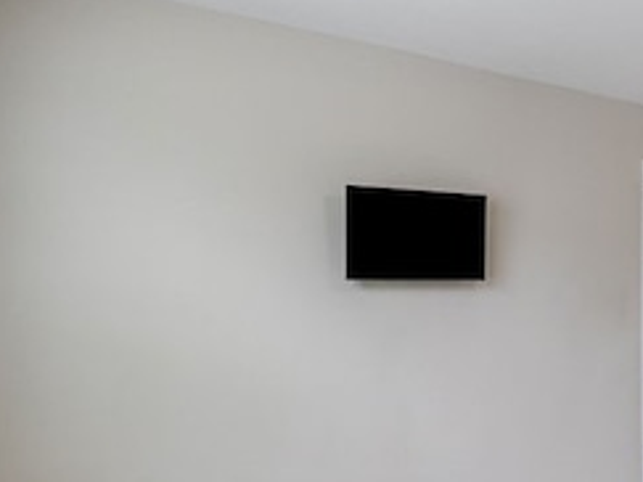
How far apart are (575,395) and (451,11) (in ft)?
7.05

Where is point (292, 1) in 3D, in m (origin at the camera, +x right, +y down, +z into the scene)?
(-0.08, -0.99, 3.27)

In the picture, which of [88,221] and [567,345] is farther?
[567,345]

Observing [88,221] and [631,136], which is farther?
[631,136]

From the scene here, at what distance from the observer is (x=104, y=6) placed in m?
3.30

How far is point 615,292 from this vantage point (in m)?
3.96

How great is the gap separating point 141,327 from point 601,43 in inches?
97.1

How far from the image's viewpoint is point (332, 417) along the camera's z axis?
3.34 meters

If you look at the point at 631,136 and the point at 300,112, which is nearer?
the point at 300,112

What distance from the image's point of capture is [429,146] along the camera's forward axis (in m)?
3.67

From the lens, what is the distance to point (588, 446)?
3785 mm

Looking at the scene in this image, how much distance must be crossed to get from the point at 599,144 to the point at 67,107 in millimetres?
2728

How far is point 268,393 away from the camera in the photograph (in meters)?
3.27

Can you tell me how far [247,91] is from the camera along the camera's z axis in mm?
3416

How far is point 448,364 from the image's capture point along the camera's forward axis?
11.7 feet

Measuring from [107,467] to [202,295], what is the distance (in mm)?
791

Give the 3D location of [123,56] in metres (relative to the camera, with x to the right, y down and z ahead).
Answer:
(-0.75, -0.72, 3.29)

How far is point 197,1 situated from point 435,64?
1148 millimetres

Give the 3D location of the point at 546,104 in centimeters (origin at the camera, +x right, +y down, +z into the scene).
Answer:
(128, -77, 394)

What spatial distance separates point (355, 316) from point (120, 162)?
1.18 meters

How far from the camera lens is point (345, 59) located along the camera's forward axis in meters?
3.59
